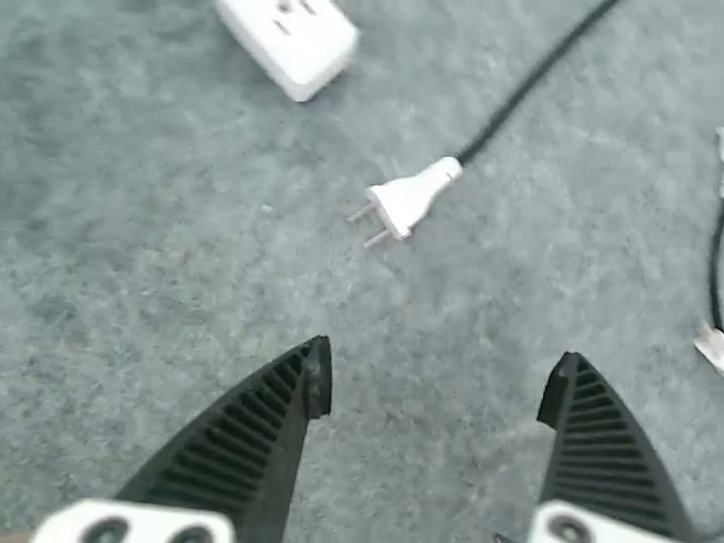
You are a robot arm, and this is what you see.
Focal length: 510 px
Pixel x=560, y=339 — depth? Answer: 9.7 in
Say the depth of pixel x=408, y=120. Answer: 8.7 in
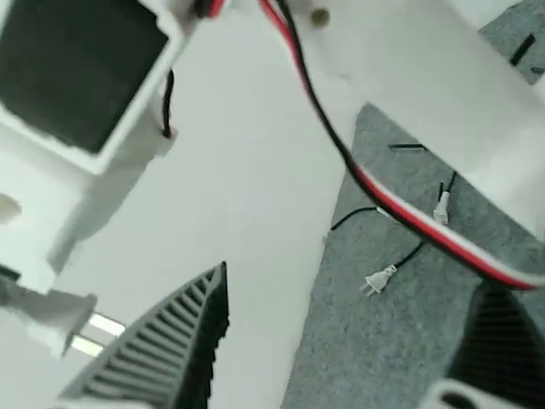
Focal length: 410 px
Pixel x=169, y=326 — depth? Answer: 3.7 in
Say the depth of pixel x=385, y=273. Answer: 21.6 in
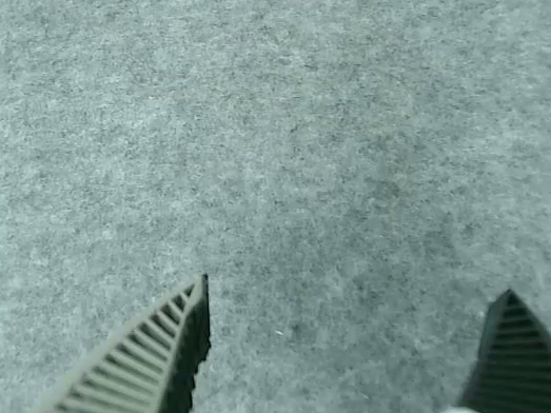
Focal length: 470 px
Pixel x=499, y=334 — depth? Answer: 3.9 in
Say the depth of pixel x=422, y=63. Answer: 8.7 in
